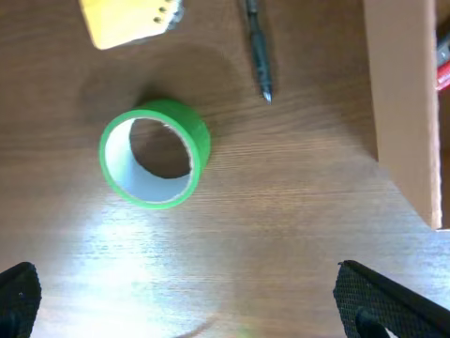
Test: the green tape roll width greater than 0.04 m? Yes.
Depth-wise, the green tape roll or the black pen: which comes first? The black pen.
